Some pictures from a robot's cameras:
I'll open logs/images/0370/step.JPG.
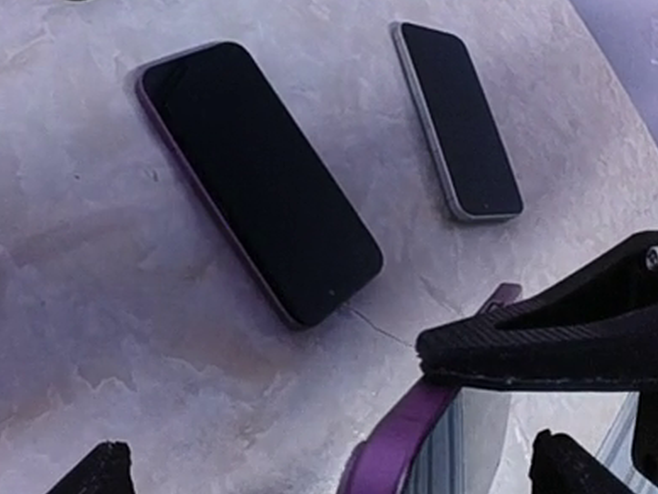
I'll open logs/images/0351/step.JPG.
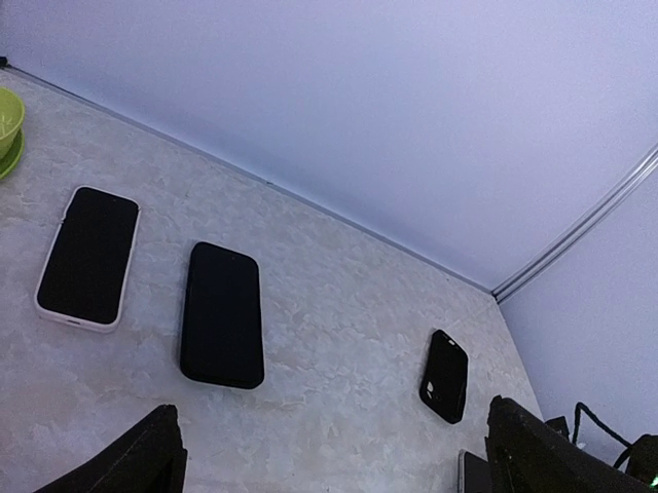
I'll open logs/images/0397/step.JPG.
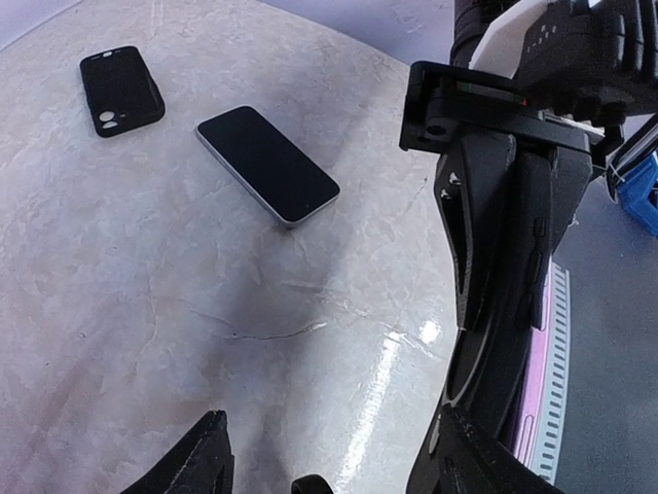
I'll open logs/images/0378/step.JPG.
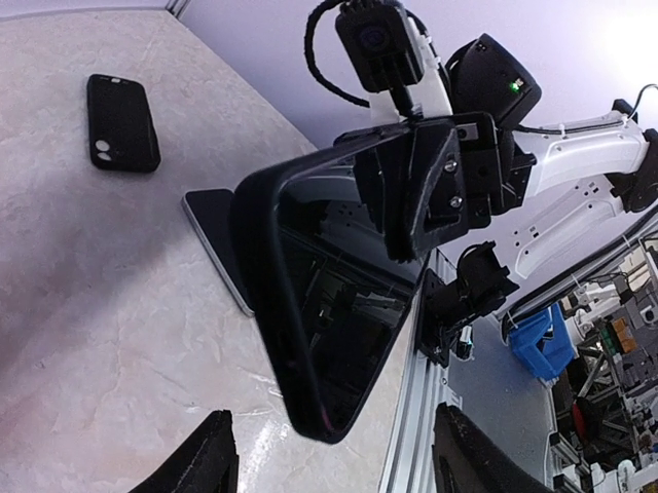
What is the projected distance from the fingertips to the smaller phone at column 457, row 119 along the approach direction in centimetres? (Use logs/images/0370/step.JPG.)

31.0 cm ahead.

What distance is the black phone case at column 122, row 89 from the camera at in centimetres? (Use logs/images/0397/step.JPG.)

Estimated at 32.2 cm.

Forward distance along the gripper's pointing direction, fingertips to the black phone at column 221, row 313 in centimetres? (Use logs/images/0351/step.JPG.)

Roughly 20.1 cm ahead of the tips.

